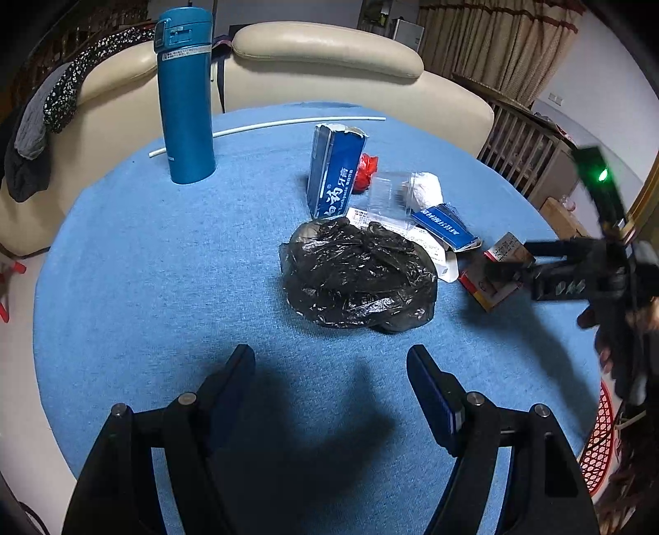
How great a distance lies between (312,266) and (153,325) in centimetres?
12.8

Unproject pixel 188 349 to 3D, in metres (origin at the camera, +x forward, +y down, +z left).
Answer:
(0.150, 0.045, 0.097)

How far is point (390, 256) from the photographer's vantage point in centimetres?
15.6

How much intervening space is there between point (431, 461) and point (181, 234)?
0.28m

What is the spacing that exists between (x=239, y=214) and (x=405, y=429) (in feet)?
0.79

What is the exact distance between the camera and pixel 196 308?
170 millimetres

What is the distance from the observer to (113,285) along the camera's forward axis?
0.17m

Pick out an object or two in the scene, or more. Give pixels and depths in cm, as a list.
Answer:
- black bag (358, 276): 14.6 cm

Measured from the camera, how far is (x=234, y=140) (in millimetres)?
355

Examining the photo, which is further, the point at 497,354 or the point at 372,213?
the point at 372,213

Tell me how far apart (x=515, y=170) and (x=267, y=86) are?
1.92 metres

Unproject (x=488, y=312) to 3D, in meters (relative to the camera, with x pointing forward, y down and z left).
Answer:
(0.212, 0.028, -0.156)

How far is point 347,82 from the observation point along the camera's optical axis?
20.62 inches

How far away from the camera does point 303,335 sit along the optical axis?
17.3 cm

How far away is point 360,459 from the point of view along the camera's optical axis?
126 mm

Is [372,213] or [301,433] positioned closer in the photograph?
[301,433]

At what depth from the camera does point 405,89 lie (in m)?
0.55

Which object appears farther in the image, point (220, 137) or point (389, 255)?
point (220, 137)
